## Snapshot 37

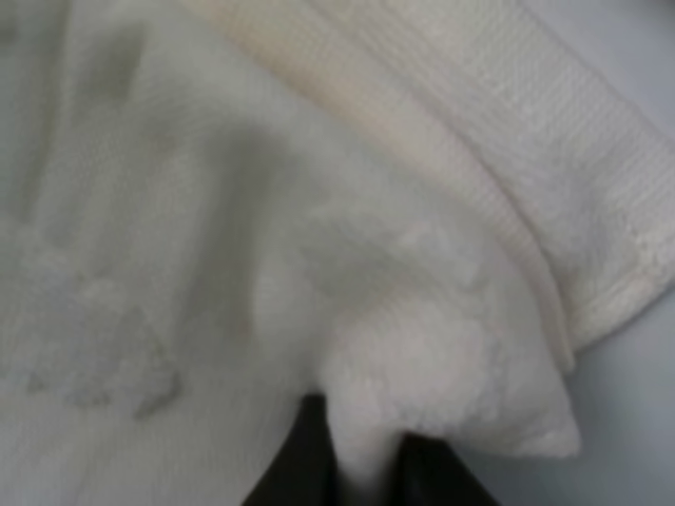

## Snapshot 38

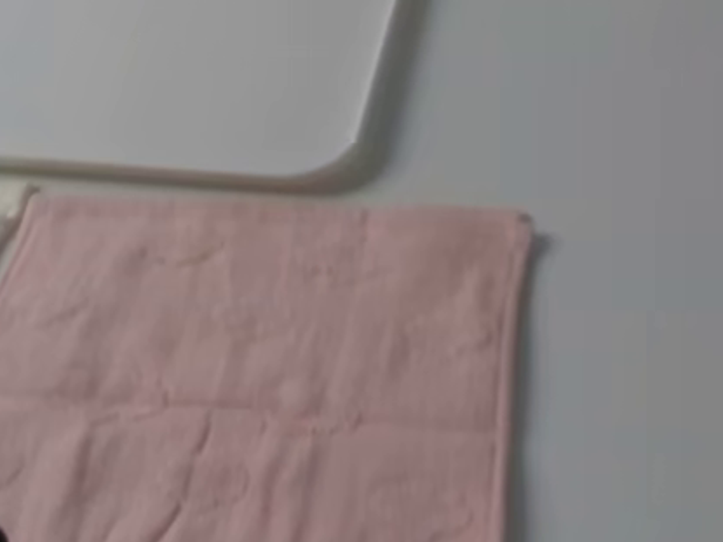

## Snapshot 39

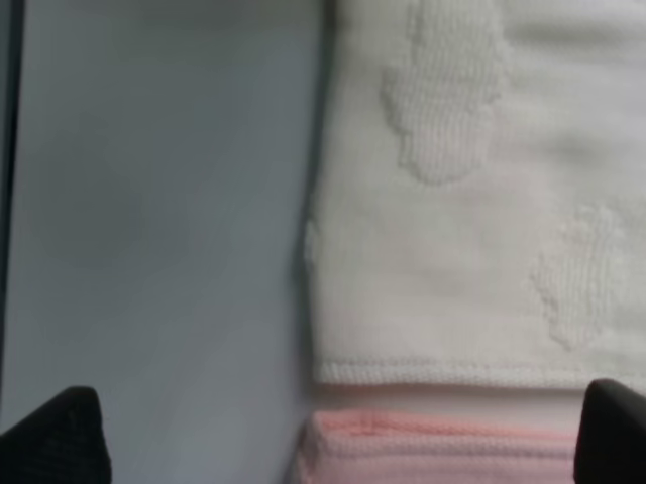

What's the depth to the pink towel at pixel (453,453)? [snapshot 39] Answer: 6.5 inches
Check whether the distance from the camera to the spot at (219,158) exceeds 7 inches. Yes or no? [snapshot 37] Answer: No
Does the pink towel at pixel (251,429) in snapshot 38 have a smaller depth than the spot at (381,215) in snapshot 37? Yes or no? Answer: No
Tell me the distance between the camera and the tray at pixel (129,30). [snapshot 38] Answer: 22.9 inches
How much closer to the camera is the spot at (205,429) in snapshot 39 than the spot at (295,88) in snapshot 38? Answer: 14.7 inches
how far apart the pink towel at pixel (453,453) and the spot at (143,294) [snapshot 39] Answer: 3.7 inches
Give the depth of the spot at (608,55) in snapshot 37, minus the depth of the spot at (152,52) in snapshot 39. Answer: -2.5 inches
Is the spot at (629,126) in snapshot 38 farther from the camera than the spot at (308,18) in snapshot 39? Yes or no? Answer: Yes
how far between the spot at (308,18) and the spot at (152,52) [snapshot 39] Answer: 1.6 inches
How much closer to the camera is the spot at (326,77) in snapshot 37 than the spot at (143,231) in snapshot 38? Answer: 15.4 inches
